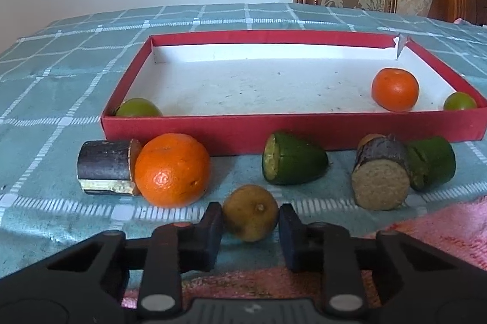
So to get the red tray at x=296, y=130 to the small yellow-brown fruit at x=251, y=209, are we moving it closer to the camera or farther from the camera?
Closer.
Would the small yellow-brown fruit at x=251, y=209 turn out narrow enough for fingers spreading to 0.01 m? Yes or no?
No.
To get the red tray at x=296, y=130 to the small yellow-brown fruit at x=251, y=209, which way does it have to go in the frame: down or up?
Down.
